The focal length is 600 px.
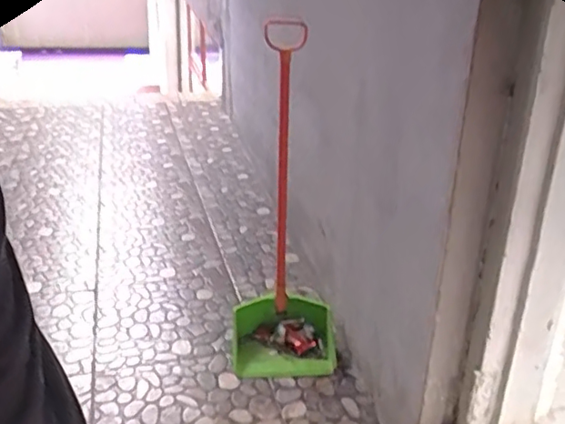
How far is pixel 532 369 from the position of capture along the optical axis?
1001 mm

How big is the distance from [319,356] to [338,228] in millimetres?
313

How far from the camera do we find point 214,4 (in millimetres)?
2688

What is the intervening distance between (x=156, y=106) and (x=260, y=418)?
1.628 meters

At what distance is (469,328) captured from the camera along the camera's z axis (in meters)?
1.006

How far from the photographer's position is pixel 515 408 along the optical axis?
1.029 metres

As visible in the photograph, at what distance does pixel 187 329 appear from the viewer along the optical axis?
1.575 meters

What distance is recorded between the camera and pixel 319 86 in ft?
4.798

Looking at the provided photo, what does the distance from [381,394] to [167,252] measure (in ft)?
3.046

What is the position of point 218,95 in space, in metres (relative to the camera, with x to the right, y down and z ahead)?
(-0.295, -0.541, 2.791)

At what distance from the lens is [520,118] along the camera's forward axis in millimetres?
873

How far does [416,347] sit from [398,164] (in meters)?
0.342

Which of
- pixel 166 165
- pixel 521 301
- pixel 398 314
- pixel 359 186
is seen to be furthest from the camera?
pixel 166 165

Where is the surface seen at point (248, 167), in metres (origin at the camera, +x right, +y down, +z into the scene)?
(-0.147, -0.193, 2.640)

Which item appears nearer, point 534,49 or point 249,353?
point 534,49

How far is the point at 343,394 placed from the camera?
133.5 centimetres

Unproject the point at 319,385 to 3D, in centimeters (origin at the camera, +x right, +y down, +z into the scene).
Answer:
(8.3, 38.8, 134.9)

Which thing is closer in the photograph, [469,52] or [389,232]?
[469,52]

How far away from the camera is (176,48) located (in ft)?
8.159

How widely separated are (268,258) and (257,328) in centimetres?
33.3

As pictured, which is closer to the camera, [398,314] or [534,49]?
[534,49]

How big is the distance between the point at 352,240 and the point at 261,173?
1156 mm

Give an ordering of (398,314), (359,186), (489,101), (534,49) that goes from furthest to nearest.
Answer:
(359,186)
(398,314)
(489,101)
(534,49)
